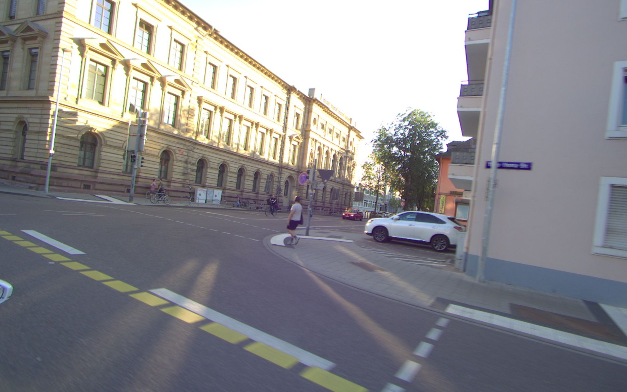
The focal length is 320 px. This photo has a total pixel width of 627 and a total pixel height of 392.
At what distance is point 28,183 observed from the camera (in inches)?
820

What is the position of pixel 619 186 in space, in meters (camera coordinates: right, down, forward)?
(6.97, -0.42, 7.38)

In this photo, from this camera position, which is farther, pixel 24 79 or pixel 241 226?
pixel 24 79

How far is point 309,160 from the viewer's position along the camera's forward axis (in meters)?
49.7

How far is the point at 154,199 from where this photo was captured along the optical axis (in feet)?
76.7

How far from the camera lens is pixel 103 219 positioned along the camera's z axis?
39.8 feet

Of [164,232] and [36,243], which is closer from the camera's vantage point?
[36,243]

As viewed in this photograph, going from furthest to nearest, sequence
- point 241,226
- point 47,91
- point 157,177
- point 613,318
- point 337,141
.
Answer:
1. point 337,141
2. point 157,177
3. point 47,91
4. point 241,226
5. point 613,318

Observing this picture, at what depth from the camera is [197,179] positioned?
3306cm

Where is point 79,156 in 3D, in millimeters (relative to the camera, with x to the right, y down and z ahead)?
(-16502, -3280, 22599)

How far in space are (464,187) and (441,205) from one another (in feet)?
74.0

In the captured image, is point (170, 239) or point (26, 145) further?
point (26, 145)

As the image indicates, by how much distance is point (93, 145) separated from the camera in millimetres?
23509

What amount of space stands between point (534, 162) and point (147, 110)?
27347 millimetres

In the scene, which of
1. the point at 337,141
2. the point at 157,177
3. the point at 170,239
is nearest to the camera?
the point at 170,239

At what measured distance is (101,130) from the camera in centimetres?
2337

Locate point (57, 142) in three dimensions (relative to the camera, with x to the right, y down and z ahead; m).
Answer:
(-16.10, -3.74, 20.17)

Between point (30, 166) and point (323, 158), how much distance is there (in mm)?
38879

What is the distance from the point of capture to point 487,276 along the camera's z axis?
8602 mm

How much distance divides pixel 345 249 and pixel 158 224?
749cm

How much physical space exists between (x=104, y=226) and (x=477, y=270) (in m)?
11.3

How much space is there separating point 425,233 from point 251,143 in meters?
28.7

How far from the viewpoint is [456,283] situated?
7897 millimetres
